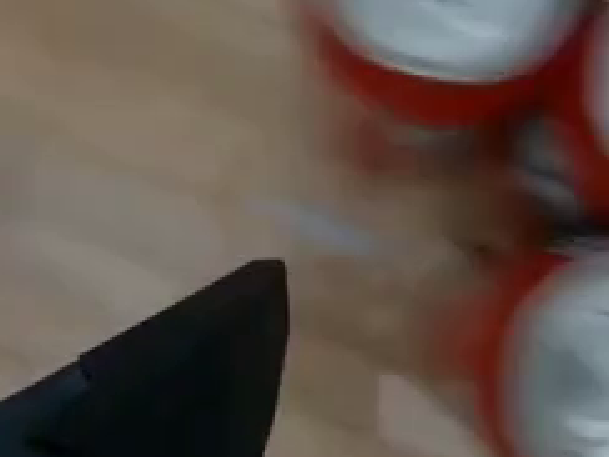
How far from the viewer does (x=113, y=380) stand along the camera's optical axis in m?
0.075

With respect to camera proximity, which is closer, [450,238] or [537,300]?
[537,300]

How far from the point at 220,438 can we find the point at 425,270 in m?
0.216

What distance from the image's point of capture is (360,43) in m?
0.175

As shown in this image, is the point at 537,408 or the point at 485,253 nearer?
the point at 537,408

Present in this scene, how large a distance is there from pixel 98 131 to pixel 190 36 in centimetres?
4.7

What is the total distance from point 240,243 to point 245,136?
3.9 cm

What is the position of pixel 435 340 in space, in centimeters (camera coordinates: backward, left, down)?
(-29.6, -4.8, 4.0)

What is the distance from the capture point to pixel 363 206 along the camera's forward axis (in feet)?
0.984

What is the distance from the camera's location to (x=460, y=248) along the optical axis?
0.978 feet

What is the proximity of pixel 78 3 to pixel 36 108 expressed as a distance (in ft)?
0.135

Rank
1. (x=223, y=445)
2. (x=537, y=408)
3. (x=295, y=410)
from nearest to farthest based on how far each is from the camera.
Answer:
(x=223, y=445)
(x=537, y=408)
(x=295, y=410)

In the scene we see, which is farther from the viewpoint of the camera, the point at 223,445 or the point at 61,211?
the point at 61,211

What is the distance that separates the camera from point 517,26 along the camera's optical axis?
173mm

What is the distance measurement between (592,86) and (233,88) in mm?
159

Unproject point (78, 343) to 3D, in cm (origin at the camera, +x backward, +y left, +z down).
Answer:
(-29.8, 7.5, 3.8)

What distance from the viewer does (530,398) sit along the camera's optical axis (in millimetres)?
168

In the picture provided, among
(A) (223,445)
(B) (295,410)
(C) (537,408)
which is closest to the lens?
(A) (223,445)

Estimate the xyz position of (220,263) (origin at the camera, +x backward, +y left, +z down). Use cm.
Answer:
(-29.9, 2.8, 1.2)

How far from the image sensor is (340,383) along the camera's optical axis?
0.969 ft

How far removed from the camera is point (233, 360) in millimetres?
89

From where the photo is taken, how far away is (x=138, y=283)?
0.981 feet

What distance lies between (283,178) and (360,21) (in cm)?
13.0
